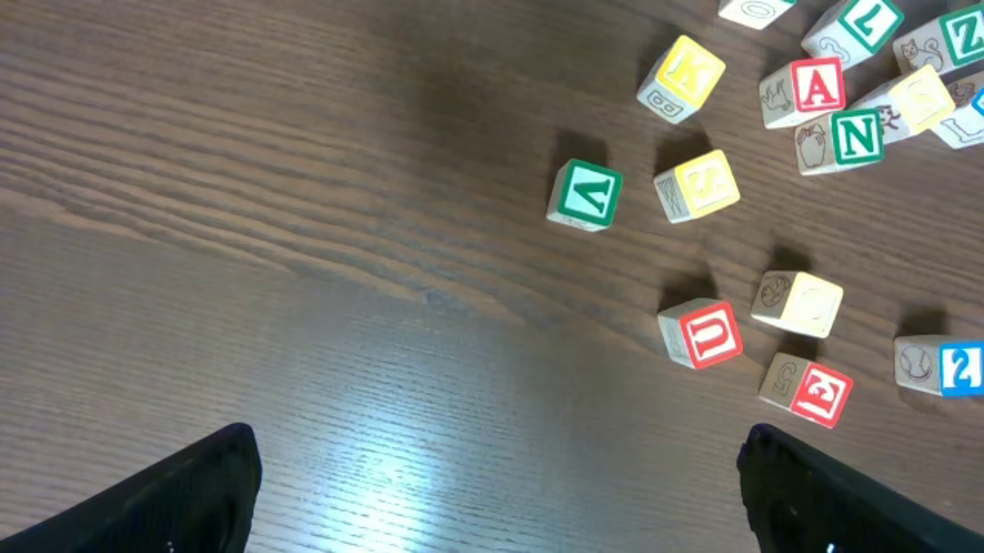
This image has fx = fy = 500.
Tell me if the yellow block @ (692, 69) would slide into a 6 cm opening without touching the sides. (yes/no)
yes

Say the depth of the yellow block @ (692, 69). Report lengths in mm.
approximately 265 mm

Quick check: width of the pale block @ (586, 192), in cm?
approximately 3.4 cm

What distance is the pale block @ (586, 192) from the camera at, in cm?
approximately 26.2 cm

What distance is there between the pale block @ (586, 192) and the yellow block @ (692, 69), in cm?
approximately 8.8 cm

